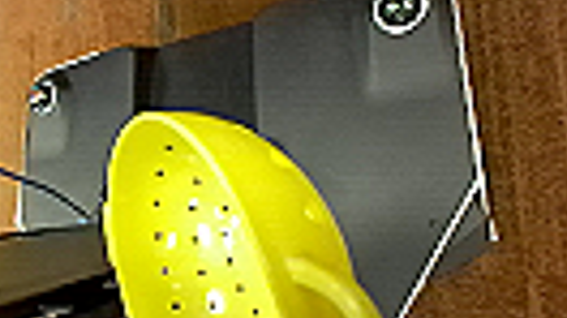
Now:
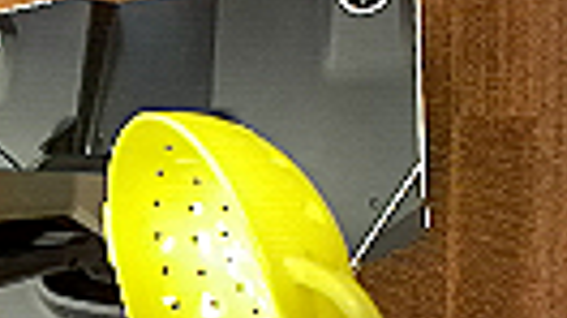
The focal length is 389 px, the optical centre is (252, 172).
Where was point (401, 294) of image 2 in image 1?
out of view
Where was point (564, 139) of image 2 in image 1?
out of view
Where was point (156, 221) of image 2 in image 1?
moved
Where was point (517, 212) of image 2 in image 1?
out of view
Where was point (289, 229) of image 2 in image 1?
moved
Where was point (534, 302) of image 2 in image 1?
out of view
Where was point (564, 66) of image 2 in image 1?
out of view
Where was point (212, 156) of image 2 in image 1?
moved
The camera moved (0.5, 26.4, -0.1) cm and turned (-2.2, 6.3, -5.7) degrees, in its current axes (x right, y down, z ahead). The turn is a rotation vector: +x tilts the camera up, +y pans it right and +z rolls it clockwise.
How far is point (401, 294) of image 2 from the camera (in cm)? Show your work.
Match in image 1: out of view, so can't triangulate
Depth ≈ 64.7 cm
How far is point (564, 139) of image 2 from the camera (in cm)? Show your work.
Match in image 1: out of view, so can't triangulate
Depth ≈ 59.1 cm
